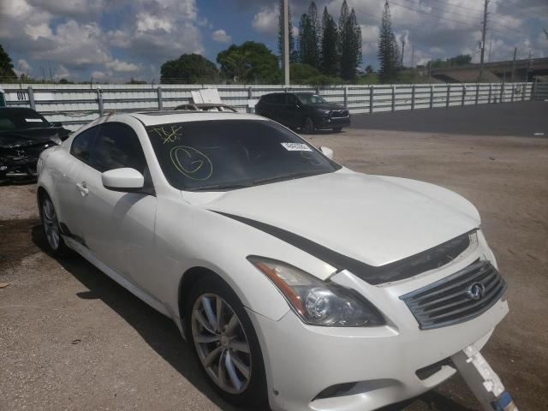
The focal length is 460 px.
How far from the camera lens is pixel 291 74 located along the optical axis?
5812cm

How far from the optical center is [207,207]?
266 centimetres

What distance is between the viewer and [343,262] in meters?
2.10

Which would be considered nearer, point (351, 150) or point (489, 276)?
point (489, 276)

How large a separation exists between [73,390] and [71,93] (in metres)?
16.2

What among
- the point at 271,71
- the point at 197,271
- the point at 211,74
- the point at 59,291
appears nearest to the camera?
the point at 197,271

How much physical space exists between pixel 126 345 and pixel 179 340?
35cm

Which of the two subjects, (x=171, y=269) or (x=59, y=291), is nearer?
(x=171, y=269)

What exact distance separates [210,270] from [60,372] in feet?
4.17

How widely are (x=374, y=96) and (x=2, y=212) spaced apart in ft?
91.5

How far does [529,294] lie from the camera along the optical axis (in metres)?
3.68

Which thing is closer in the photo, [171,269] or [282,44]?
[171,269]

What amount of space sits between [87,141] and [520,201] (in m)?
5.80

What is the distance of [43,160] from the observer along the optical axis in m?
4.73

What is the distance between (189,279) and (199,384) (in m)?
0.63

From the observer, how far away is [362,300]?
6.55 ft

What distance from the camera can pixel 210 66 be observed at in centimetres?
5834

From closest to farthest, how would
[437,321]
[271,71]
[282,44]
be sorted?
1. [437,321]
2. [282,44]
3. [271,71]

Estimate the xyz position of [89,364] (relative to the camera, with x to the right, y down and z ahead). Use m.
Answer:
(-1.15, 0.99, 2.86)

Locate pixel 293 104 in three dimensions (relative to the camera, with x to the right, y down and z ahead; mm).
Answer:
(793, -4139, 18875)

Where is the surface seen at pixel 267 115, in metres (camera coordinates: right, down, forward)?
(-0.28, -3.95, 20.08)

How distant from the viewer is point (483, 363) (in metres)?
2.13

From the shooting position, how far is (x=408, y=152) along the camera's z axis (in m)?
12.4
